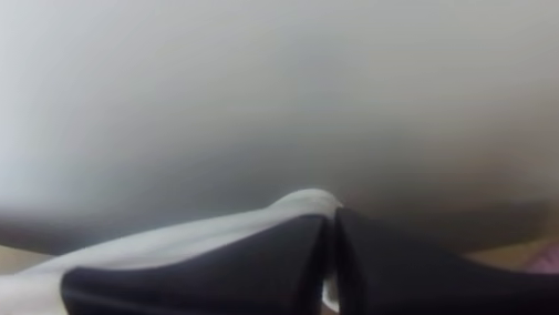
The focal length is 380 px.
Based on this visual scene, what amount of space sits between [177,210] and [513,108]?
1.399ft

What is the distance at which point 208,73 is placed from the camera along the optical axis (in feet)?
1.161

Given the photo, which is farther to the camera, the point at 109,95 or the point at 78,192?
the point at 78,192

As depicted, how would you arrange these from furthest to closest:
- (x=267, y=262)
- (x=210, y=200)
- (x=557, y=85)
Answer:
(x=210, y=200), (x=557, y=85), (x=267, y=262)

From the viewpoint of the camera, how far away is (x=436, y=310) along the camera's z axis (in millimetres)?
36

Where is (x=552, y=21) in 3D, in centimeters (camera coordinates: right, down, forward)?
(27.3, -13.3, 29.3)

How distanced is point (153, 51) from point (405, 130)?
0.885 feet

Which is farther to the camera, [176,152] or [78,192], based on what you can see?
[78,192]

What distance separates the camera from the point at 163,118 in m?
0.389

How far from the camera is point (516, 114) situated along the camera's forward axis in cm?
37.0

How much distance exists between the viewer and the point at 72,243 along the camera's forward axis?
1.816 ft

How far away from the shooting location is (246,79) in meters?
0.356

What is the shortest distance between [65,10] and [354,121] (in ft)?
1.039

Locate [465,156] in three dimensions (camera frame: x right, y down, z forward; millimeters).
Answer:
(217, 3, 410)

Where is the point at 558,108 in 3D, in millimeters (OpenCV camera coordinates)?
(329, -52, 360)

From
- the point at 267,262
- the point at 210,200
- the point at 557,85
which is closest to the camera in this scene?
the point at 267,262

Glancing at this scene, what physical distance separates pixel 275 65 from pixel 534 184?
39.0 cm

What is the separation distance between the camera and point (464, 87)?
13.77 inches

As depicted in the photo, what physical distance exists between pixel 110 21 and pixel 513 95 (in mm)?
422

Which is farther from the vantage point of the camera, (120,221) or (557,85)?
(120,221)

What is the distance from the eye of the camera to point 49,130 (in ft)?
1.347

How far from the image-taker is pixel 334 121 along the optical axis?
0.384 m

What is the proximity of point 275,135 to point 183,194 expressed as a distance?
0.490 ft
